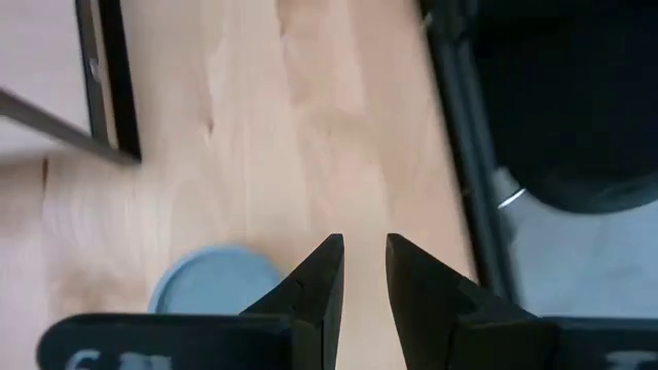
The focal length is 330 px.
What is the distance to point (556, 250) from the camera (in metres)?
0.238

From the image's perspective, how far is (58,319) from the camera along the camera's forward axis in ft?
0.559

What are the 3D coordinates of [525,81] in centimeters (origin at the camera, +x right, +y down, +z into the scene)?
(14.4, -8.0, 24.6)

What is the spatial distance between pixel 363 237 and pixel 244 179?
0.263ft

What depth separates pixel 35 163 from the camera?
17.9 centimetres

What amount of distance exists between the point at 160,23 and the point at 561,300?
0.322m

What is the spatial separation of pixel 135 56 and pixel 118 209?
9.2cm

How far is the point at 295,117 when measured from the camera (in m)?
0.209

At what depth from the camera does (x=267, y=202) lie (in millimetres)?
198

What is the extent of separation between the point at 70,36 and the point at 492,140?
246 millimetres

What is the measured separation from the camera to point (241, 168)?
0.652ft

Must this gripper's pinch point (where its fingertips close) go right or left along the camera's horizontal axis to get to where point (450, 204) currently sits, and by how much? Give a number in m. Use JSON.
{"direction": "right", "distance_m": 0.068}

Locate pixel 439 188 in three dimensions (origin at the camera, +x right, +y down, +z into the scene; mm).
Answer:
(70, 0, 218)

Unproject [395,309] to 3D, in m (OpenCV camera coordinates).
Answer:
(0.018, 0.034, 0.093)

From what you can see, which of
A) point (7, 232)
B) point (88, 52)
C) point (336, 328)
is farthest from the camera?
point (7, 232)

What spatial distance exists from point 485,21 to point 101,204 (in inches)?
11.04

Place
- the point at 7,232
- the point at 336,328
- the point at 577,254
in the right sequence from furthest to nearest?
the point at 577,254
the point at 7,232
the point at 336,328

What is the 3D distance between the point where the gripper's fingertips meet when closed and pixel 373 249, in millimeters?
98

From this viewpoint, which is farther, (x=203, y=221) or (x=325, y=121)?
(x=325, y=121)

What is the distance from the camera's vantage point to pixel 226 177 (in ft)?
0.645

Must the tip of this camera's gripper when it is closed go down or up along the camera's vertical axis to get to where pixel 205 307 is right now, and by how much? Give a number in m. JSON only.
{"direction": "down", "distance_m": 0.046}

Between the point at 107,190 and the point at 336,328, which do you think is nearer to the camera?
the point at 336,328

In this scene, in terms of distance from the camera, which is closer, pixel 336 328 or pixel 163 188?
pixel 336 328

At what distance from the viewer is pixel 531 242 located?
229 mm

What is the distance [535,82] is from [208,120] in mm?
235

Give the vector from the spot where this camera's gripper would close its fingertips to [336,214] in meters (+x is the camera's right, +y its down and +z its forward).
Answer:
(-0.007, -0.004, 0.094)

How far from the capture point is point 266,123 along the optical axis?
0.205 meters
